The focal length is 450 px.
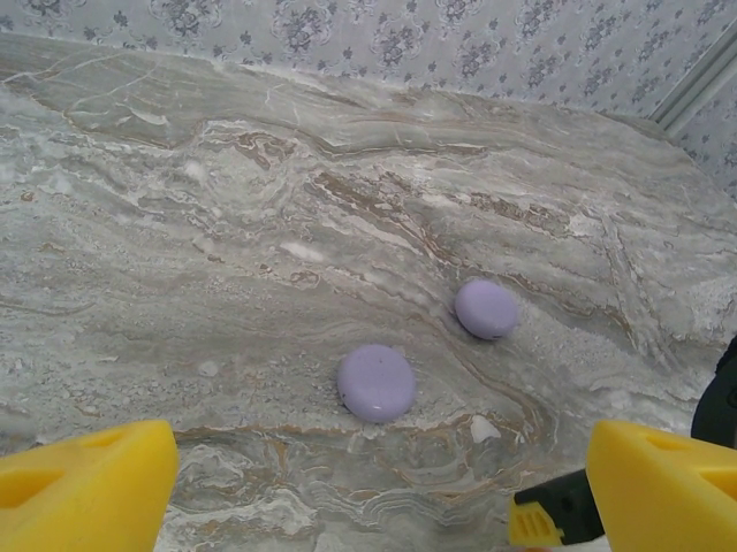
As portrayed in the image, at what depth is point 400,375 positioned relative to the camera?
11.02 inches

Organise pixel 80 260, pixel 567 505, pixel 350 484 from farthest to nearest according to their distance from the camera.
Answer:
pixel 80 260 > pixel 350 484 > pixel 567 505

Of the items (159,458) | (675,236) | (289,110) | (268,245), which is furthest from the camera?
(675,236)

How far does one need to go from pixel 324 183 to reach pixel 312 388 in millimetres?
188

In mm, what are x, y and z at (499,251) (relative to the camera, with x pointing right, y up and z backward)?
(122, 23, -413)

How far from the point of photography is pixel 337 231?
14.31 inches

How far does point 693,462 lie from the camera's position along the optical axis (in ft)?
0.25

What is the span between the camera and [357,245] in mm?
360

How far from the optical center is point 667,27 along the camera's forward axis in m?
0.63

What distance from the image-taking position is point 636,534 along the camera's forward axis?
0.259ft

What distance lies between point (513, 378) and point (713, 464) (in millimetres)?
264

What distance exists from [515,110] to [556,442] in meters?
0.44

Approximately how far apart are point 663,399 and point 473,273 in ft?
0.61

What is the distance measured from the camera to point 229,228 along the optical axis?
33.0 centimetres

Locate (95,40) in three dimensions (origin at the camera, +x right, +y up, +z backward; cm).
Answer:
(-25.4, 22.1, -41.9)

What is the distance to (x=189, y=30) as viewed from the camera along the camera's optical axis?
0.43m

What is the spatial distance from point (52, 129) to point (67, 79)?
64mm

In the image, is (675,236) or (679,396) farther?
(675,236)

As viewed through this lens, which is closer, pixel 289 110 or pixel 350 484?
pixel 350 484

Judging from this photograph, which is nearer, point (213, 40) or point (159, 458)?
point (159, 458)

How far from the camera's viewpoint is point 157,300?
279 millimetres

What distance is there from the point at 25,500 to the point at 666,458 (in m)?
0.10

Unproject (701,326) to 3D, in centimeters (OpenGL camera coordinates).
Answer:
(33.3, -4.9, -44.3)
